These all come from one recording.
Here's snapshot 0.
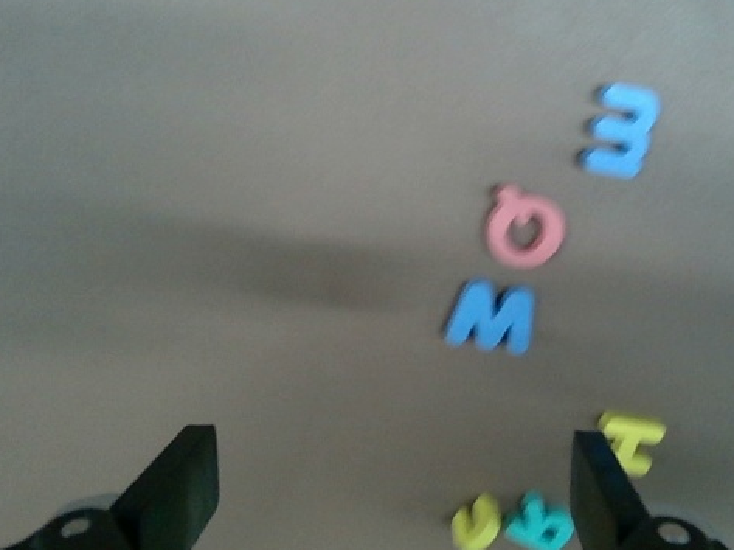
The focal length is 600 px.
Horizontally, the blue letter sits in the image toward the right.
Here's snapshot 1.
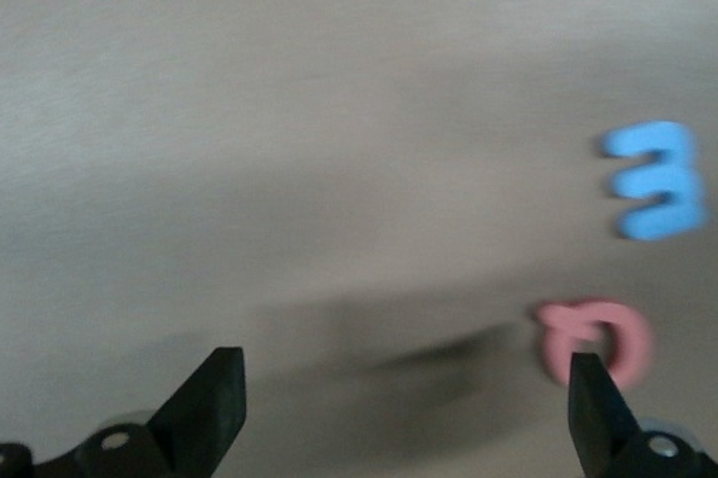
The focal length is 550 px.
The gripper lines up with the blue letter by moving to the right.
